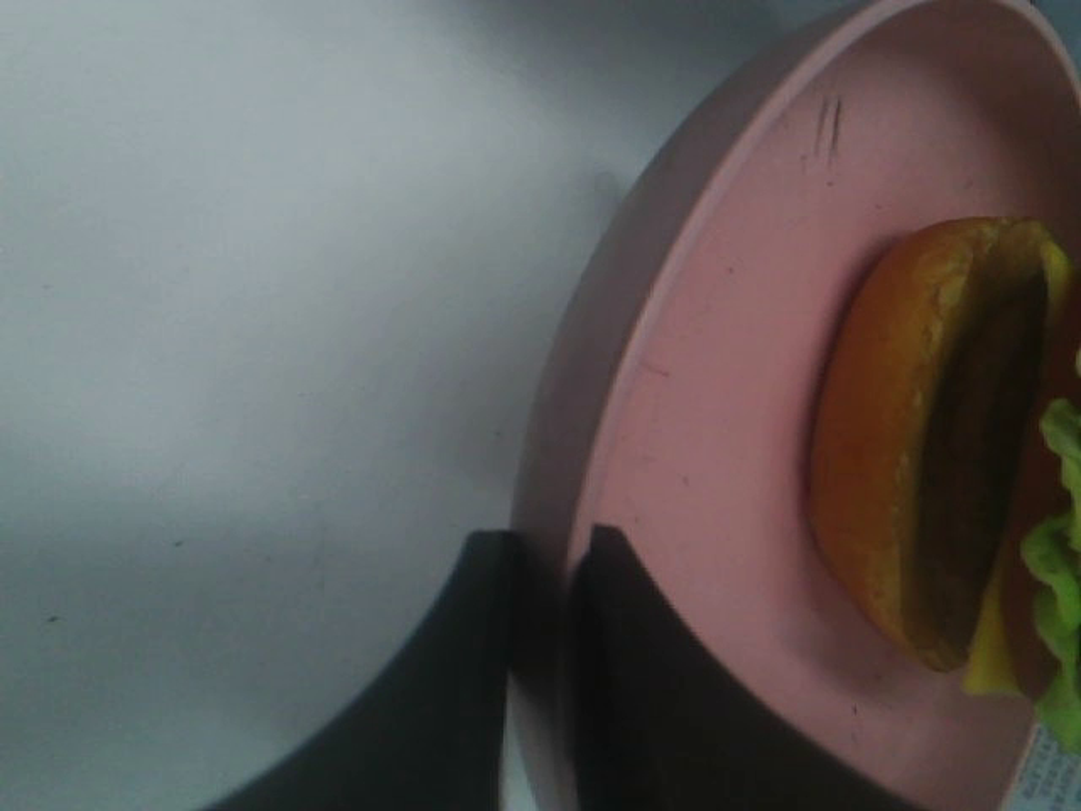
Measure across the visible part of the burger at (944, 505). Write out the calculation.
Physical span ≈ 8.3 cm
Opposite edges: (944, 222), (944, 669)
Apparent span = 669 − 222 = 447 px
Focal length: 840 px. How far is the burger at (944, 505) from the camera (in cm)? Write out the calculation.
Depth = focal length × physical span / apparent span = 840 × 8.3 / 447 = 15.6 cm
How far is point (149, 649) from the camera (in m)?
0.23
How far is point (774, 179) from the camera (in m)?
0.15
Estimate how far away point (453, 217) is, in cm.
26.1
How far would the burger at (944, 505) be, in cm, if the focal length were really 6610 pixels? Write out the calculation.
Depth = focal length × physical span / apparent span = 6610 × 8.3 / 447 = 122.7 cm
